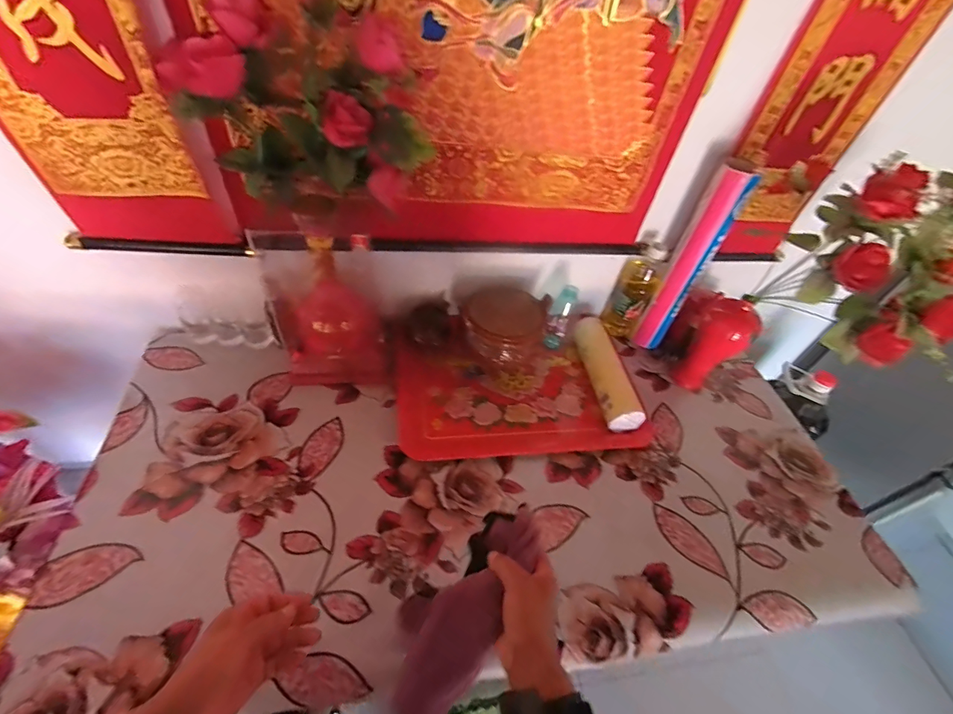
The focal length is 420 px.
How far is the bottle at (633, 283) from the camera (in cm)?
83.7
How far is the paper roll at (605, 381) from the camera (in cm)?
79.1
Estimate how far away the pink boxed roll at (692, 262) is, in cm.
76.6
